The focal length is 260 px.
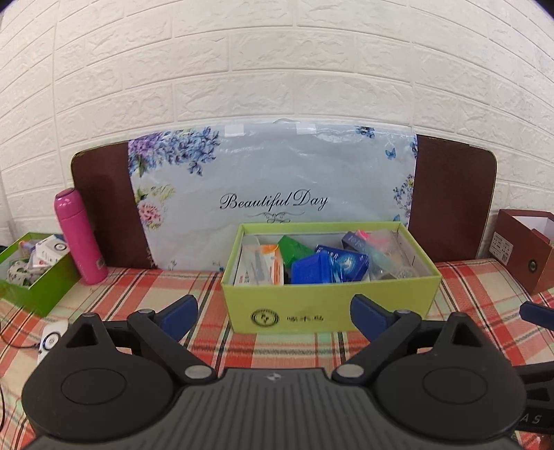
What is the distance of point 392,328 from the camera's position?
82mm

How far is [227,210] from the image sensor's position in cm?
41.7

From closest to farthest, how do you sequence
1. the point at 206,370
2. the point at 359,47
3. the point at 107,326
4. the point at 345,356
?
the point at 206,370 → the point at 107,326 → the point at 345,356 → the point at 359,47

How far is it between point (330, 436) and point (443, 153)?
0.465 m

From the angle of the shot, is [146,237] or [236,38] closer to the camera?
[236,38]

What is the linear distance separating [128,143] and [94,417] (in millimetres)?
445

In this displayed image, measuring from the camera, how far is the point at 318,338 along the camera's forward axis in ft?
1.045

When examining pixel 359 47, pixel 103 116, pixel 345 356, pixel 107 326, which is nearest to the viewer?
pixel 107 326

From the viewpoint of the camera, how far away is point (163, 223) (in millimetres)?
429

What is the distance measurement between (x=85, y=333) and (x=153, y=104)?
40.6 cm

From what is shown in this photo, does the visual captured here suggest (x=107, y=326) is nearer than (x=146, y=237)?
Yes

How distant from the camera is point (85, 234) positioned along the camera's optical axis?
39.8 cm

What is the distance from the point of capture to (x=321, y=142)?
36.6 cm

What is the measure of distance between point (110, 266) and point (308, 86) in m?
0.532

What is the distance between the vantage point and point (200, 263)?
470 millimetres

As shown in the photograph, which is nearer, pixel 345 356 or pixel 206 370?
pixel 206 370

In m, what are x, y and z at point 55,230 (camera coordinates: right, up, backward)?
(-0.546, 0.011, -0.475)

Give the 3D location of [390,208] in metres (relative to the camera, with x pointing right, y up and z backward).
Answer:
(0.200, 0.043, -0.407)

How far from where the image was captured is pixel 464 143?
350mm

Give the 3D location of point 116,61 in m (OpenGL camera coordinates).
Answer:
(-0.280, 0.308, -0.317)

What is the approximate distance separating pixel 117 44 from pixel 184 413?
525 mm

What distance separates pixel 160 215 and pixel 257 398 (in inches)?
16.74

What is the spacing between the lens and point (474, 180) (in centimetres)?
37.4
